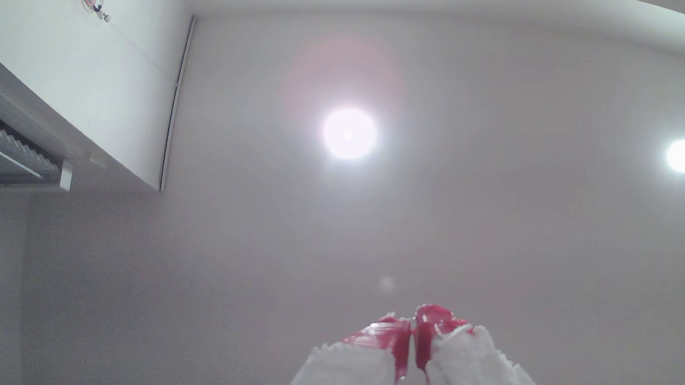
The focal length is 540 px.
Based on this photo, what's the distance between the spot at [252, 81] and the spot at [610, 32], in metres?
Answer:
Around 0.879 metres.
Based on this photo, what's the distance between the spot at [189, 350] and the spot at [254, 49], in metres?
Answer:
Around 0.689 metres.
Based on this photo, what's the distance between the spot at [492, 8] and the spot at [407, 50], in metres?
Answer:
Around 0.226 metres.
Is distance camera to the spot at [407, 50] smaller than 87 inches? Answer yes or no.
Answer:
Yes.
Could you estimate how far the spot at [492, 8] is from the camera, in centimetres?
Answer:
Around 112.1 centimetres.
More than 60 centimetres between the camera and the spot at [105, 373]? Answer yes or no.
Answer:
Yes.
